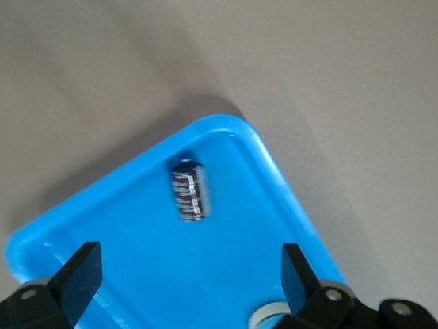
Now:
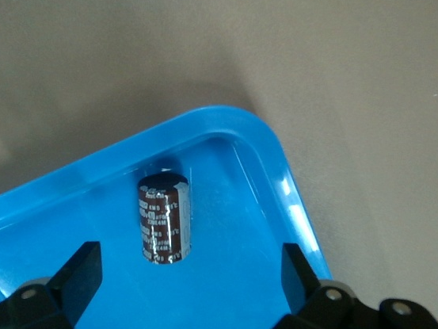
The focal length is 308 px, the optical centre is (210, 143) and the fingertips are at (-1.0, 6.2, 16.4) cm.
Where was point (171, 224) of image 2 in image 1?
[194, 194]
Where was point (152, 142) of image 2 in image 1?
[176, 143]
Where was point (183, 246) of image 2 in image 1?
[204, 208]
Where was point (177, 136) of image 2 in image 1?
[191, 137]
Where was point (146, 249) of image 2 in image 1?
[180, 212]
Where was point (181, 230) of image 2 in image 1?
[202, 197]
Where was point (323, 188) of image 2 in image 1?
[297, 159]
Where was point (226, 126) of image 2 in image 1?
[222, 127]
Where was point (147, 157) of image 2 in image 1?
[173, 153]
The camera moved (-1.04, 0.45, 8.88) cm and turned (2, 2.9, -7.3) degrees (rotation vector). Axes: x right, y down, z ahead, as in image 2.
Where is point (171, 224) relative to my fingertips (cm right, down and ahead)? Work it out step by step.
In image 1: (194, 194)
Lens distortion: small
Corrected for the turn = (194, 194) rotated by (-2, -2.9, 7.3) degrees = (171, 202)
Disparity in y = 202 - 224 = -22 px
Pixels from centre = 202 - 143 = 59 px
Depth = (focal length * move down - pixels from centre * move ahead) / disparity = (308 * 0.45 - 59 * 8.88) / (-22) = (138.6 - 523.92) / (-22) = -385.32 / (-22) = 17.5 cm
Right of the camera = (x - centre x) * depth / focal length = (171 - 210) * 17.5 / 308 = -2.2 cm
Down from the camera = (y - centre y) * depth / focal length = (224 - 143) * 17.5 / 308 = 4.6 cm
From the fingertips = (right, down, depth) - fingertips = (-2.2, 4.6, 17.5) - (-1.0, 6.2, 16.4) = (-1.2, -1.6, 1.1) cm
Is that point where the fingertips would close? maybe
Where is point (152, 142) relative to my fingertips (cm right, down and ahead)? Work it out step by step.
In image 1: (176, 143)
Lens distortion: small
Corrected for the turn = (176, 143) rotated by (-2, -2.9, 7.3) degrees = (160, 148)
Disparity in x = 160 - 152 = 8 px, too small to triangulate
Depth by eye ≈ 15.5 cm
Right of the camera = (x - centre x) * depth / focal length = (152 - 210) * 15.5 / 308 = -2.9 cm
Down from the camera = (y - centre y) * depth / focal length = (142 - 143) * 15.5 / 308 = -0.1 cm
From the fingertips = (right, down, depth) - fingertips = (-2.9, -0.1, 15.5) - (-1.0, 6.2, 16.4) = (-1.9, -6.3, -0.9) cm
Is that point where the fingertips would close? no
